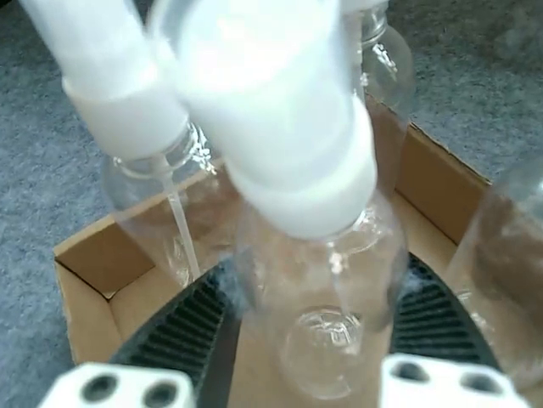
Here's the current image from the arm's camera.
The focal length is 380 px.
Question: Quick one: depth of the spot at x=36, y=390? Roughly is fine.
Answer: ~17cm

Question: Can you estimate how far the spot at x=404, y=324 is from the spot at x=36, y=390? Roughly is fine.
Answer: ~16cm

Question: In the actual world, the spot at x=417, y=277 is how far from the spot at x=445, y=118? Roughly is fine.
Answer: ~14cm

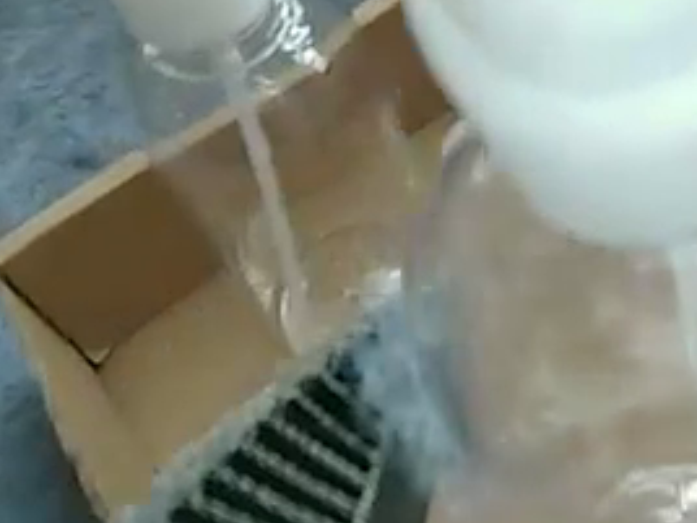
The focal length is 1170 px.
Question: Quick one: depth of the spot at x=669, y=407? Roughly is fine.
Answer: ~10cm

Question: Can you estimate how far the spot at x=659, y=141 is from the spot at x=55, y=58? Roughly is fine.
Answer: ~28cm

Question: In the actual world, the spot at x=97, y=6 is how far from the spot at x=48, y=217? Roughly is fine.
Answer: ~11cm

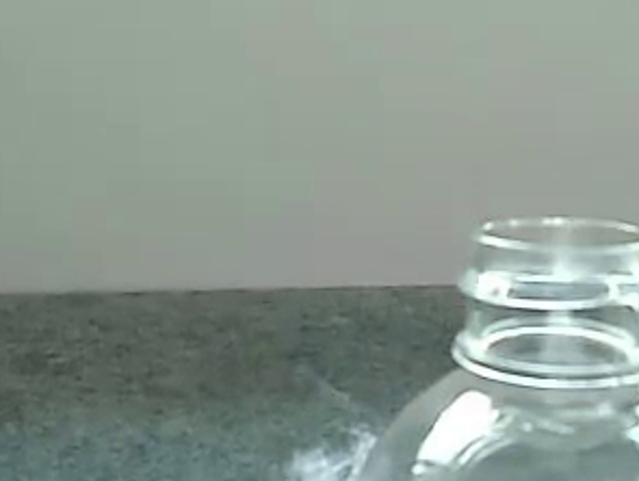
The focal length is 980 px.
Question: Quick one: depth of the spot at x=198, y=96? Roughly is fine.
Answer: ~44cm

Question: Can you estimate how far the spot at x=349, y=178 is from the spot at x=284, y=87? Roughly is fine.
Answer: ~5cm

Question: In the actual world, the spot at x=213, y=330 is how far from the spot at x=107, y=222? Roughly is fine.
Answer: ~7cm

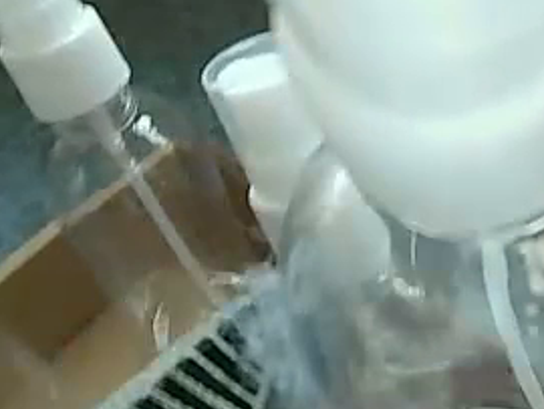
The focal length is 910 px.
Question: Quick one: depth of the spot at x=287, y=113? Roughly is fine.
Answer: ~14cm

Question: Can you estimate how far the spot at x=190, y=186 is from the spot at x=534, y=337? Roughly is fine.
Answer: ~15cm

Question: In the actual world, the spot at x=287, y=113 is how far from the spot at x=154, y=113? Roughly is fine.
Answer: ~8cm

